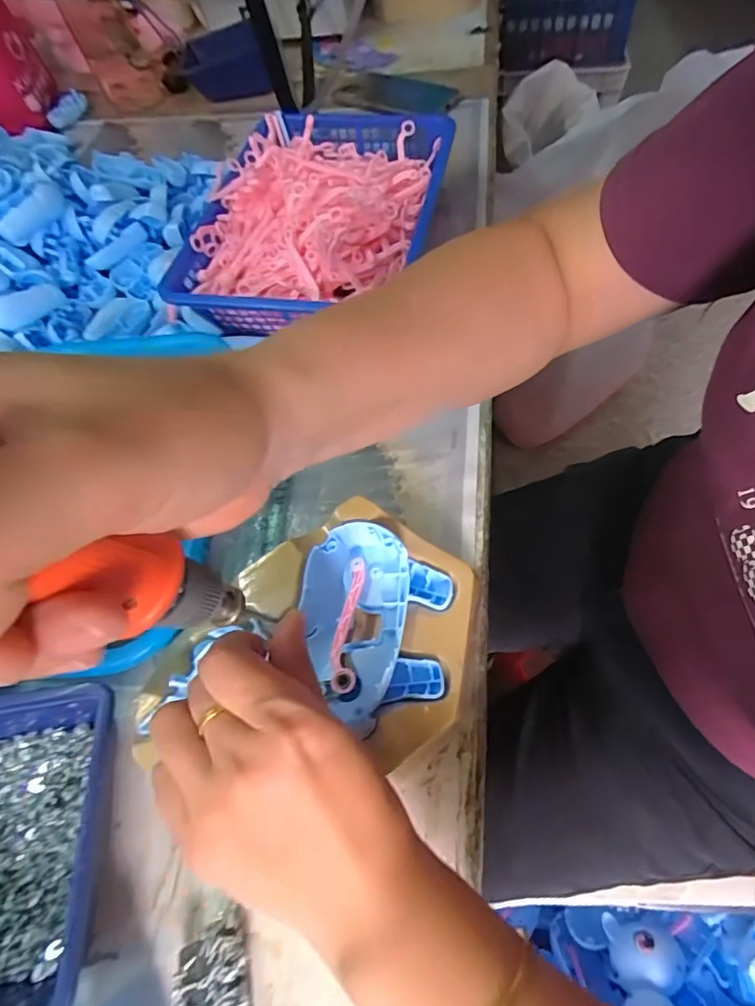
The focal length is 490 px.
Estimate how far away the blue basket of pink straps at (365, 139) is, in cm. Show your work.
Endpoints: (417, 113), (238, 336)
Actual span ~ 27.9 cm
Span in pixels = sqrt((417 - 238)**2 + (336 - 113)**2) = 286 px
Depth = focal length * actual span / span in pixels = 490 * 27.9 / 286 = 47.8 cm
